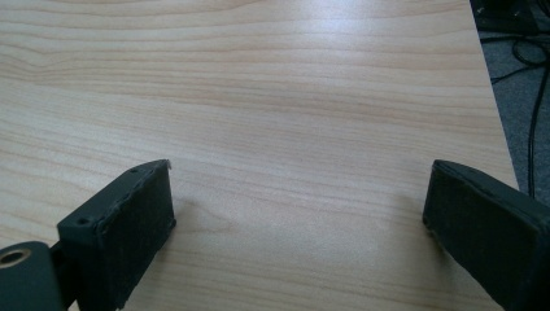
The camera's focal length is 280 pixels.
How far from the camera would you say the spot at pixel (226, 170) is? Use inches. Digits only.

4.3

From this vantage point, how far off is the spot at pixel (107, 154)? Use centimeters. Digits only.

11.2

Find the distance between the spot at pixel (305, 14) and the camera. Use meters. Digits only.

0.148

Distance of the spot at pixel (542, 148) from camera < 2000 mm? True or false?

true

